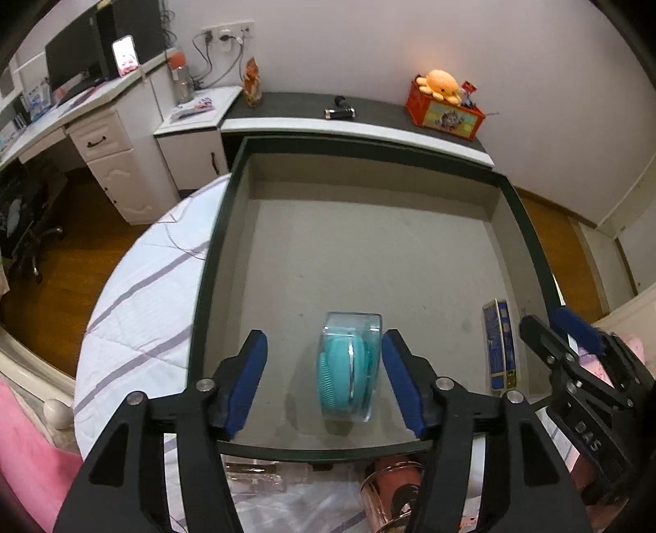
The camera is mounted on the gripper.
Input: How much is the width of the teal brush? Tell me briefly.
Output: Roughly 3.1 centimetres.
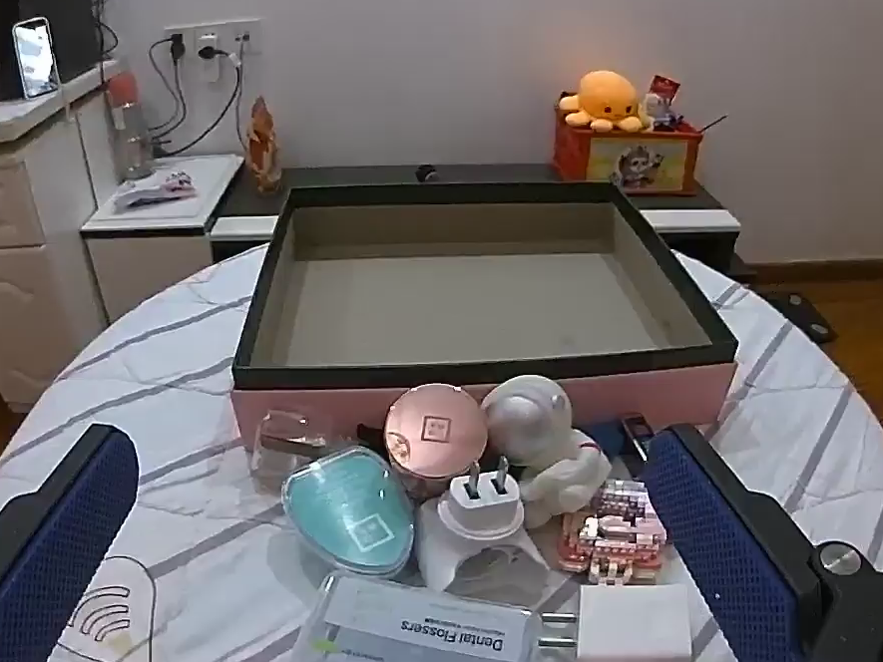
Input: How much is the width of the rose-gold round tin? Tell me briefly.
Output: Roughly 4.6 centimetres.
